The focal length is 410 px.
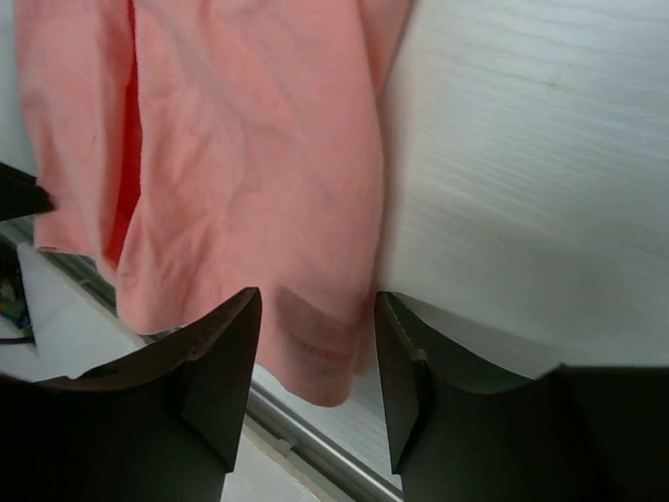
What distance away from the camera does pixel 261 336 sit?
0.178 metres

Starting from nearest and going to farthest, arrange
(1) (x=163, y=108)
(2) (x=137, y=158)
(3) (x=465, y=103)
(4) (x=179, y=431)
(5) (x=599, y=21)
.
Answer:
(4) (x=179, y=431), (5) (x=599, y=21), (3) (x=465, y=103), (1) (x=163, y=108), (2) (x=137, y=158)

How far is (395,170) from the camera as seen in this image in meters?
0.135

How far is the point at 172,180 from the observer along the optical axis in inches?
7.12

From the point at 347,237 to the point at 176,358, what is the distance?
0.231 feet

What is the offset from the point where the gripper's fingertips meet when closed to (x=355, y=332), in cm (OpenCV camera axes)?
(1.4, 1.1, 0.3)

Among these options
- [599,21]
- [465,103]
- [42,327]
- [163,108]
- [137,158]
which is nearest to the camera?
[599,21]

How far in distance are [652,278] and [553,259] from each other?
0.91 inches

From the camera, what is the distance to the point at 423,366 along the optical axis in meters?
0.081

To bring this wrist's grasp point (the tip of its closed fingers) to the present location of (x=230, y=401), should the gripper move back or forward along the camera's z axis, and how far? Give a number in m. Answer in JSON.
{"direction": "back", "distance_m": 0.041}

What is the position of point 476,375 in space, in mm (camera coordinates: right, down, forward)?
(26, 22, 74)

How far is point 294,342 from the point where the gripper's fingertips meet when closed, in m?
0.027

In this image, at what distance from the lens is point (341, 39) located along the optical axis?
0.119m

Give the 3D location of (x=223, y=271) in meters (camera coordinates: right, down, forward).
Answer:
(-0.051, 0.006, 0.186)

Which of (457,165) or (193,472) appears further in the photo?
(457,165)

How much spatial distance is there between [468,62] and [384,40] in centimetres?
2.5

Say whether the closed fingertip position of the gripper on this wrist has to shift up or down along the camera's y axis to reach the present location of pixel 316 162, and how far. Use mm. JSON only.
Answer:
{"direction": "up", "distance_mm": 48}

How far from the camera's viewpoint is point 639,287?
105 mm

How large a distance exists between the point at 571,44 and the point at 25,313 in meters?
0.466

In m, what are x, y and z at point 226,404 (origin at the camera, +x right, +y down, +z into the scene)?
(-0.028, 0.037, 0.104)

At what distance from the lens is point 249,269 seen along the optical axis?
0.174m

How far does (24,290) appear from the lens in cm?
36.9

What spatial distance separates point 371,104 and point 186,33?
0.277ft

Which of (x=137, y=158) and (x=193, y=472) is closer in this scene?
(x=193, y=472)

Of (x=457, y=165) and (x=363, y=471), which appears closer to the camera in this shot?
(x=457, y=165)

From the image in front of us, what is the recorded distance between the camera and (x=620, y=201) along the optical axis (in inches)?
4.02

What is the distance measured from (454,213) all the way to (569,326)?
0.154ft
